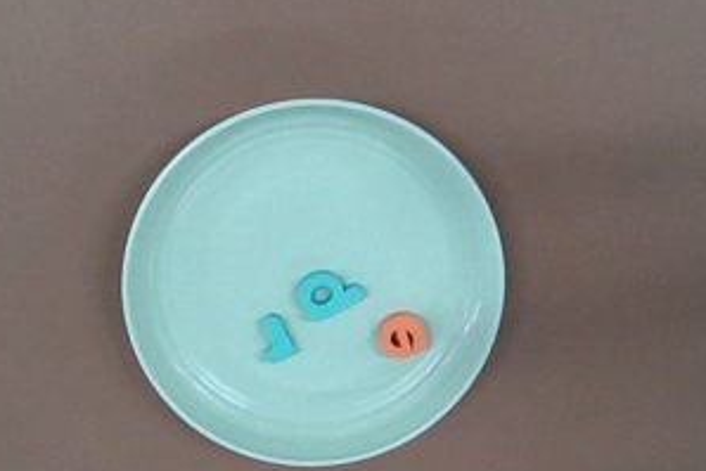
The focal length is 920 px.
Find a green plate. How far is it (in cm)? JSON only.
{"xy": [330, 188], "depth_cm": 47.9}
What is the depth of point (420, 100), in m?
0.475
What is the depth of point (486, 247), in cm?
47.8
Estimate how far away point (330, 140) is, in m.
0.469
